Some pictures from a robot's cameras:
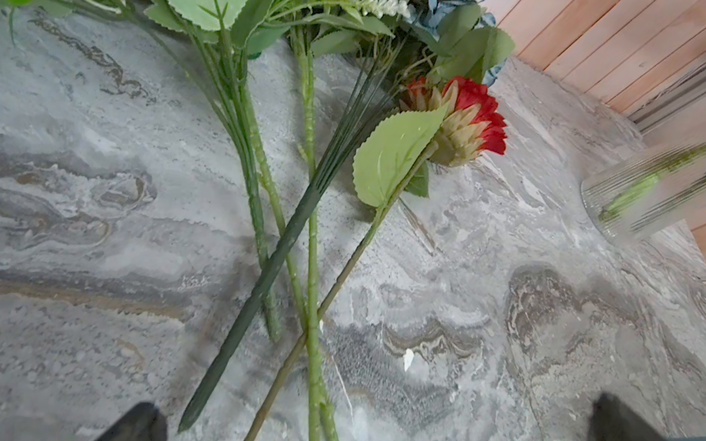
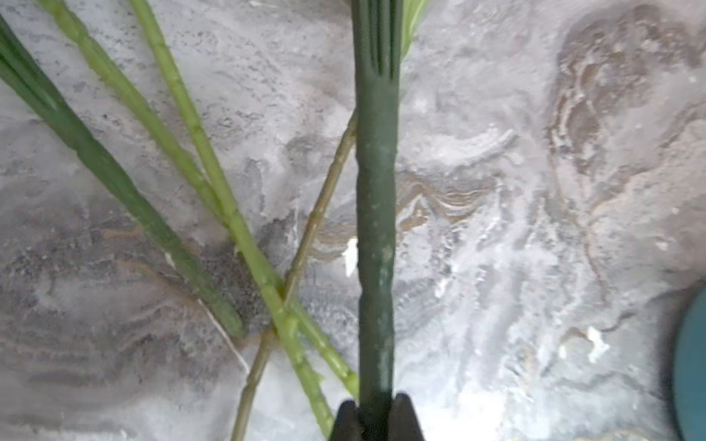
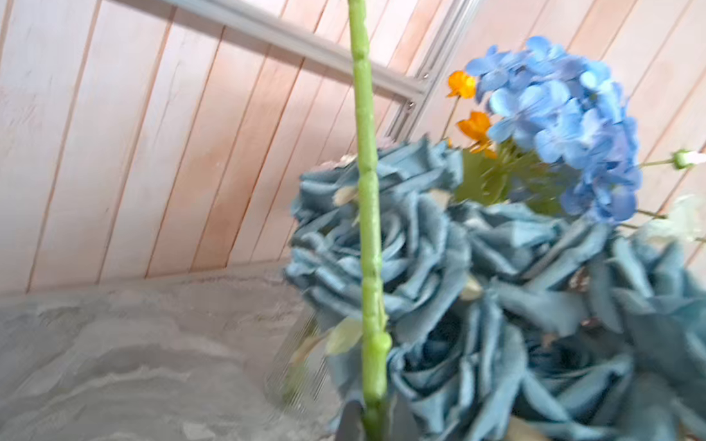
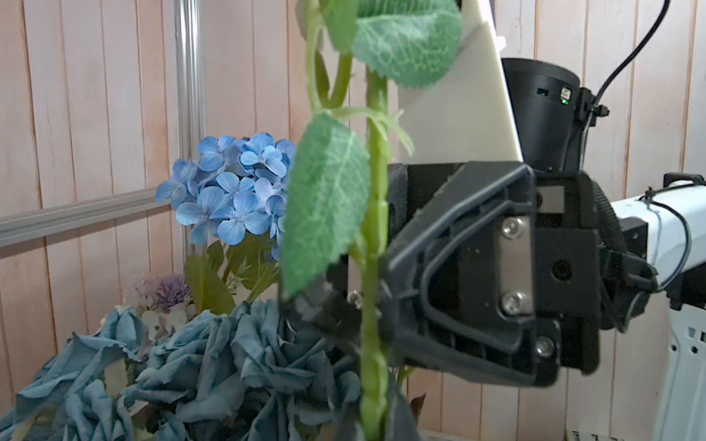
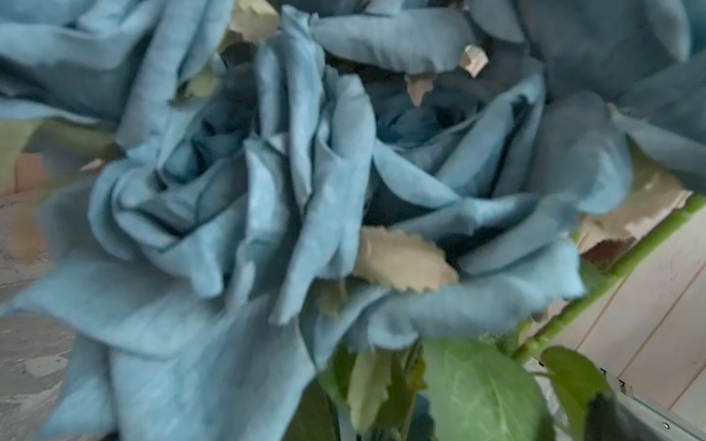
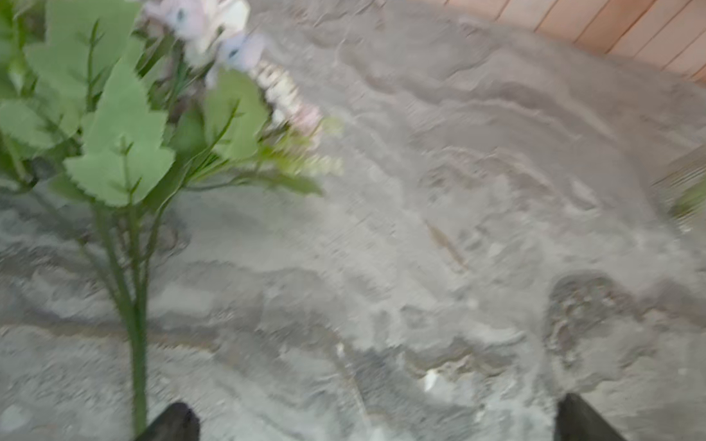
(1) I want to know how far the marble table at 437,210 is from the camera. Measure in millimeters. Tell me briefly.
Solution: 346 mm from the camera.
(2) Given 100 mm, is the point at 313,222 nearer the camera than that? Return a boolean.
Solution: False
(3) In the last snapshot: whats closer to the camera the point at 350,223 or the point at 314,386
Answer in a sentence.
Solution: The point at 314,386 is closest.
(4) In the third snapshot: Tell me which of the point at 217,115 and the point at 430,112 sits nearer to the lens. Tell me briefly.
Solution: Going with the point at 217,115.
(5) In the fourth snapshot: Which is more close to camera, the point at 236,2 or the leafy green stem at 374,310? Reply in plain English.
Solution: The leafy green stem at 374,310, by the look of it.
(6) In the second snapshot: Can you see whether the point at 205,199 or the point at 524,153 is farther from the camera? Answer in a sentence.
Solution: The point at 524,153, it's more distant.
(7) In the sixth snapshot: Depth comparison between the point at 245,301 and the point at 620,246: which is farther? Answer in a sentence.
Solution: The point at 620,246 is farther.
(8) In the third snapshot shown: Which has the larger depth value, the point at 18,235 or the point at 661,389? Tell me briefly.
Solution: the point at 18,235
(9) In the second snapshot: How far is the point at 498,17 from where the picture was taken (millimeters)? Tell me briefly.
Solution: Approximately 184 mm.
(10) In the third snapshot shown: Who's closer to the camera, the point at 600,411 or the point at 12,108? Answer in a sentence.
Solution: That would be the point at 600,411.
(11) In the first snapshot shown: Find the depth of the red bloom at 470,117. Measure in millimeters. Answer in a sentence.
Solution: It's roughly 313 mm from the lens.
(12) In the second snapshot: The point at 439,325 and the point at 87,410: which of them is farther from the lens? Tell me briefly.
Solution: Looks like the point at 439,325.
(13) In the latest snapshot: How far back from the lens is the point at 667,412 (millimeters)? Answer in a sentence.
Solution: The camera is 338 mm from the point at 667,412.
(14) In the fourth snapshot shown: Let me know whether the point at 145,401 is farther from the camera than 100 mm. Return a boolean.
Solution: True
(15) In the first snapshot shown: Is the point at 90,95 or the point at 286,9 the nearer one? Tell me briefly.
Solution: the point at 90,95
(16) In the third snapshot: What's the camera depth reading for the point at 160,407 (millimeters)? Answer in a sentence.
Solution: The camera is 494 mm from the point at 160,407.
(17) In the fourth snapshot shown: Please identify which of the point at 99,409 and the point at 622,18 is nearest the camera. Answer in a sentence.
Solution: The point at 99,409 is nearer.
